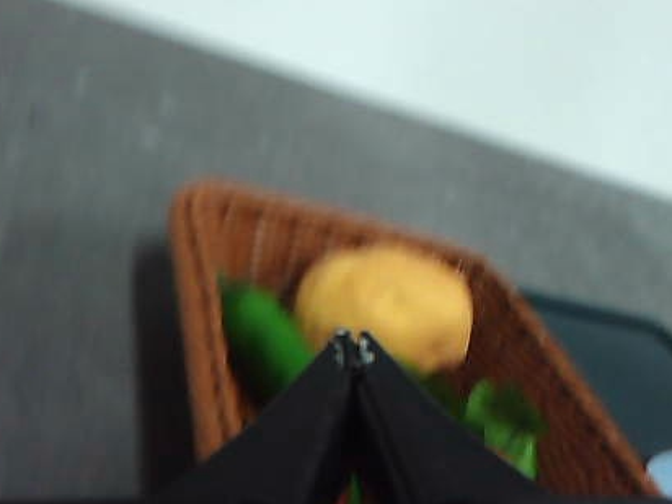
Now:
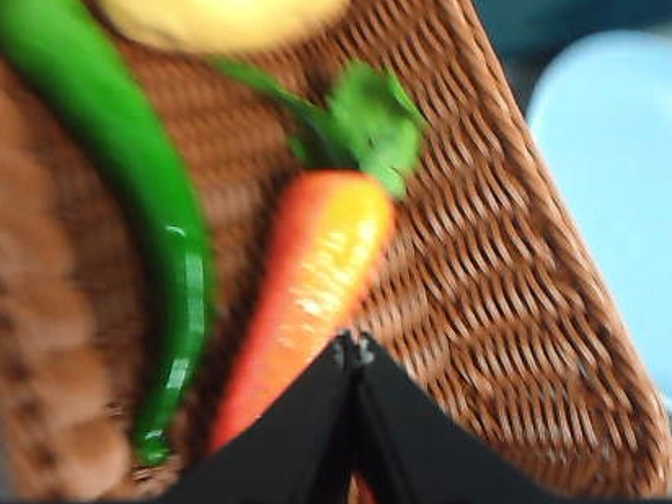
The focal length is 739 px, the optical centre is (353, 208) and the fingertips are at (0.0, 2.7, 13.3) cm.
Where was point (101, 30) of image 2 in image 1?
[295, 328]
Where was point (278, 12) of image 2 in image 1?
[420, 331]
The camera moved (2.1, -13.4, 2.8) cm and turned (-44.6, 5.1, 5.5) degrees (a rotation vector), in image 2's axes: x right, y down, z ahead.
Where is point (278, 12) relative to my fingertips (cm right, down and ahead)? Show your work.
Match in image 1: (420, 331)
Lens distortion: small
Without the rotation = (420, 331) rotated by (44.6, -5.1, -5.5) degrees = (338, -316)
Disparity in y = -316 - 12 = -328 px
Pixels from centre = -316 - 208 = -524 px
Depth = (focal length * move down - pixels from centre * move ahead) / disparity = (739 * (-13.4) - (-524) * 2.8) / (-328) = (-9902.6 - (-1467.2)) / (-328) = -8435.4 / (-328) = 25.7 cm
Right of the camera = (x - centre x) * depth / focal length = (278 - 353) * 25.7 / 739 = -2.6 cm
Down from the camera = (y - centre y) * depth / focal length = (12 - 208) * 25.7 / 739 = -6.8 cm
From the fingertips = (right, down, depth) - fingertips = (-2.6, -6.8, 25.7) - (0.0, 2.7, 13.3) = (-2.6, -9.5, 12.4) cm
If I closed now, would that point be between the fingertips? no
